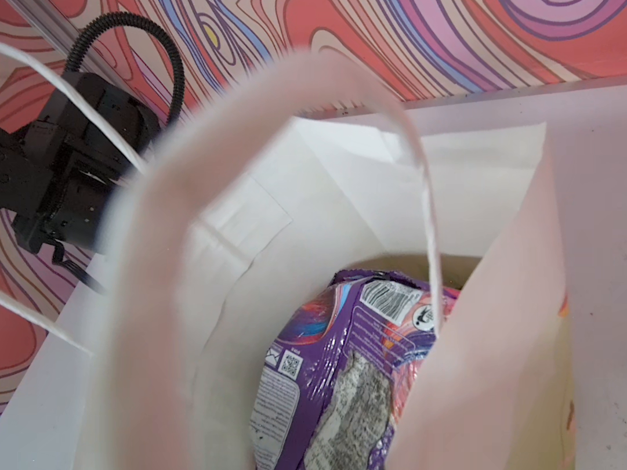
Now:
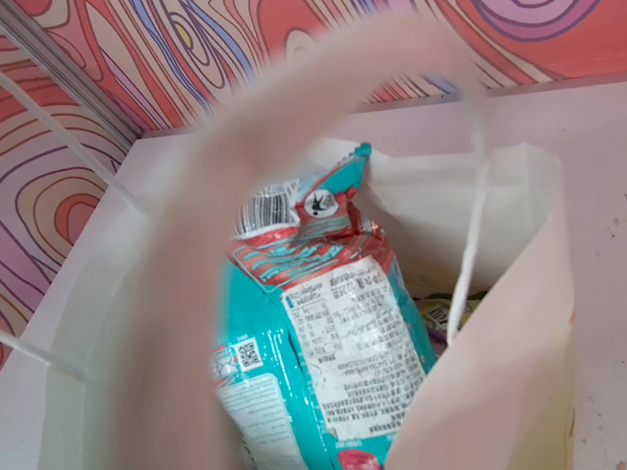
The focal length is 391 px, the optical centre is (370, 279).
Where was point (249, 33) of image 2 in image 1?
[274, 33]
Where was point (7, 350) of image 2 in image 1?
[41, 338]
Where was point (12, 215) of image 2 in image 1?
hidden
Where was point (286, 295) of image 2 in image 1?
moved
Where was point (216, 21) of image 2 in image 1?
[243, 21]
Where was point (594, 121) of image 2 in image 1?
[623, 122]
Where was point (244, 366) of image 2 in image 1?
moved
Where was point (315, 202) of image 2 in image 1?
moved
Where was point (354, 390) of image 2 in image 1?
moved
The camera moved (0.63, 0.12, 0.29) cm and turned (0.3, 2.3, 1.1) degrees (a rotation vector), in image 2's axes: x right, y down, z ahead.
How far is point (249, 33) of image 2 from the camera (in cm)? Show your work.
In image 1: (274, 33)
Lens distortion: small, but non-square pixels can throw off triangulation
Depth by eye ~ 55.8 cm
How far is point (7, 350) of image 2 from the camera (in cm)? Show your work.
In image 1: (41, 338)
Lens distortion: small
Corrected for the turn = (41, 338) rotated by (-0.3, -2.3, -1.1) degrees = (14, 349)
Shift in x = 14 - 7 = 7 px, too small to triangulate
Depth by eye ~ 64.3 cm
